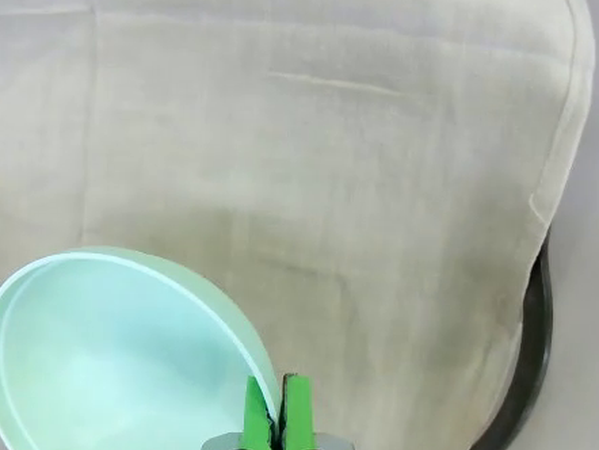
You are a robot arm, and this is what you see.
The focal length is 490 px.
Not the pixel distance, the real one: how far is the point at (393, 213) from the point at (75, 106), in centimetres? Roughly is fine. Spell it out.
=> Fifteen centimetres
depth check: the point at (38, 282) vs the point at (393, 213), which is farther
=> The point at (393, 213)
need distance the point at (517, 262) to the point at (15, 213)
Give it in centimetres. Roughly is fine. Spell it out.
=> Twenty-four centimetres
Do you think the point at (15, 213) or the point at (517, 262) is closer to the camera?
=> The point at (517, 262)
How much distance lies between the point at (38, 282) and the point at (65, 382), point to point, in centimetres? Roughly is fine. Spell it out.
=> Four centimetres
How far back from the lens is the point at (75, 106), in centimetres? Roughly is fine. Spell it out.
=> Twenty-one centimetres
